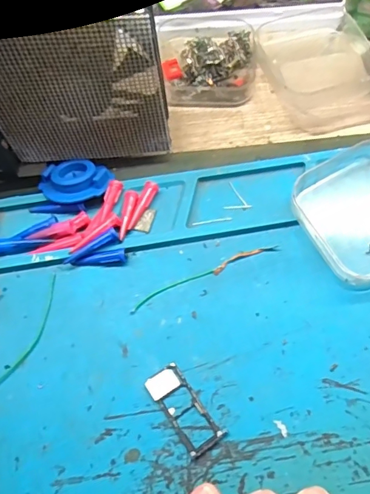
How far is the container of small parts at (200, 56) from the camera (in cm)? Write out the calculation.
Endpoints: (161, 60), (256, 60)
True size ≈ 5.9 cm
Size in pixels = 256 - 161 = 95 px
Focal length ≈ 450 px
Distance = focal length · true size / size in pixels = 450 · 5.9 / 95 = 27.9 cm
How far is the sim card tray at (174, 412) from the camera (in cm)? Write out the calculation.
Endpoints: (158, 372), (211, 448)
True size ≈ 3.9 cm
Size in pixels = √((211 - 158)² + (448 - 372)²) = 93 px
Distance = focal length · true size / size in pixels = 450 · 3.9 / 93 = 18.9 cm
